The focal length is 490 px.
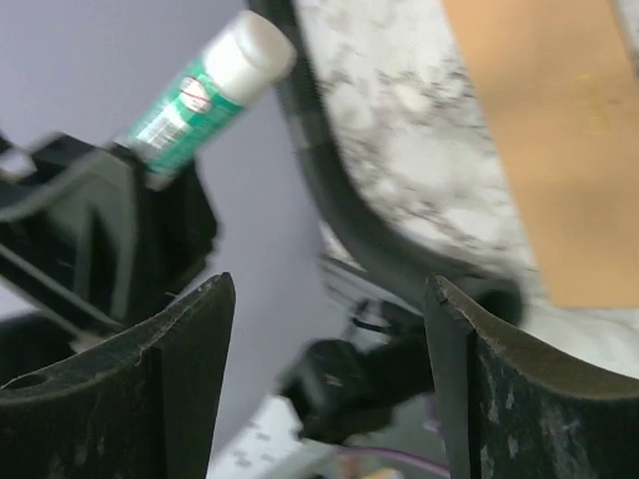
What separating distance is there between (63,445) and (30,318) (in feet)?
0.810

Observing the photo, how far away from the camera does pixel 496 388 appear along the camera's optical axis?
79 millimetres

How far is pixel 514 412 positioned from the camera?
0.230 feet

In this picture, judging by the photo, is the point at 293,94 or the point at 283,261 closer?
the point at 293,94

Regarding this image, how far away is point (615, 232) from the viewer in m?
0.250

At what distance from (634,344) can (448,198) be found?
170mm

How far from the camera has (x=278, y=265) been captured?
73.3 centimetres

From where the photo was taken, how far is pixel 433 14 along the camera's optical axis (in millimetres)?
330

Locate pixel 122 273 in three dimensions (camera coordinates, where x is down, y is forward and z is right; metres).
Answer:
(0.013, 0.188, -0.074)

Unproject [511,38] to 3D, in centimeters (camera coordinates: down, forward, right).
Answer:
(-11.6, 27.1, 11.0)

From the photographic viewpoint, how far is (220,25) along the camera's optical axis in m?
0.648

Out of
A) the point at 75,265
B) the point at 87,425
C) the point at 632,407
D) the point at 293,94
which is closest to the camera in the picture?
the point at 632,407

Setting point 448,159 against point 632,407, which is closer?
point 632,407

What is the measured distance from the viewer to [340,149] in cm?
55.1

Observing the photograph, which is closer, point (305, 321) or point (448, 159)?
point (448, 159)

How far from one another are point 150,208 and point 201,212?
3.6 centimetres

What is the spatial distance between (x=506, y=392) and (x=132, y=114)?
2.117 feet

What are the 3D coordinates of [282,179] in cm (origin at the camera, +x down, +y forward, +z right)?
(-8.8, 71.1, -5.3)

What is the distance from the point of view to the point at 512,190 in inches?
12.37

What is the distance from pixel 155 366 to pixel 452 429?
74mm

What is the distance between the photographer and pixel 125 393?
0.269ft

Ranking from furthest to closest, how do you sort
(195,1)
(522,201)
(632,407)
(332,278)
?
1. (332,278)
2. (195,1)
3. (522,201)
4. (632,407)

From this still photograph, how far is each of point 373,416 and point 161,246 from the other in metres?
0.296
